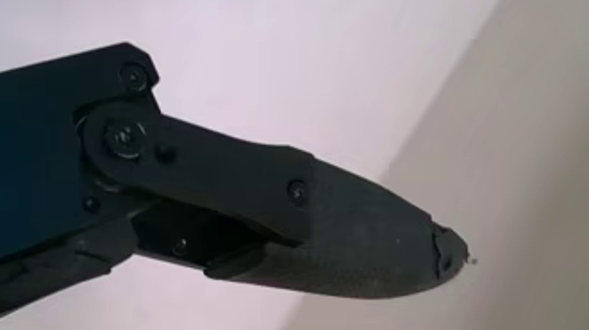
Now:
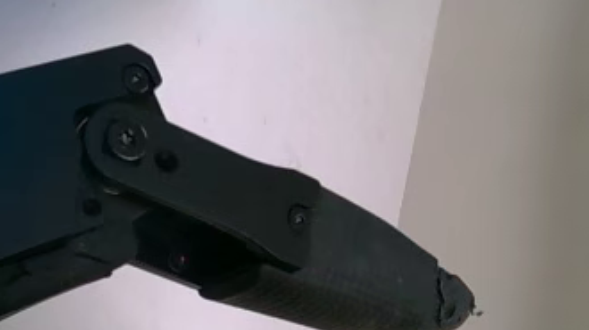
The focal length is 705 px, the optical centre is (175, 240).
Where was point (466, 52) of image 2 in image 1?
[467, 115]
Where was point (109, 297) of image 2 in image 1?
out of view
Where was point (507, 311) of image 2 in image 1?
out of view
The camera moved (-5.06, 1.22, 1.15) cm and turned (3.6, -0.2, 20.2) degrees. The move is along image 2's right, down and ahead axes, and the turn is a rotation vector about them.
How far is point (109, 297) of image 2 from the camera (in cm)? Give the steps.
Same point in image 1: out of view, so can't triangulate
Estimated depth ≈ 28.2 cm
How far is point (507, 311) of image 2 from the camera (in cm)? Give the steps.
Same point in image 1: out of view, so can't triangulate
Estimated depth ≈ 63.1 cm
